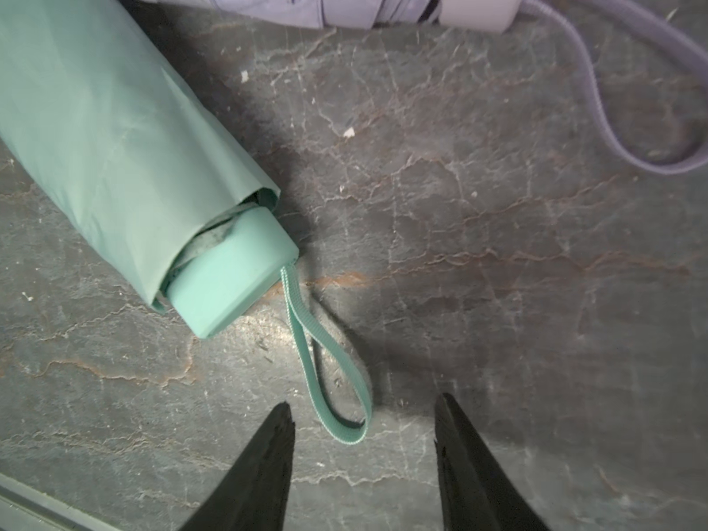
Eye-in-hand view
Q: What distance separates point (390, 280) from the camera?
[A] 12.3 cm
[B] 7.0 cm
A: A
Q: How far is point (225, 468) from me, looking through this camera?
[A] 33.2 cm
[B] 15.4 cm
A: B
Q: What's the depth to point (642, 168)?
[A] 19.4 cm
[B] 9.8 cm
A: B
Q: Relative to the camera, is point (91, 486) farther off than point (507, 299)?
[A] Yes
[B] No
A: A
Q: distance camera point (618, 365)
[A] 19.0 cm
[B] 33.9 cm
[C] 10.6 cm
A: C
Q: Under 4.7 cm from the camera, point (485, 304)?
[A] No
[B] Yes
A: A
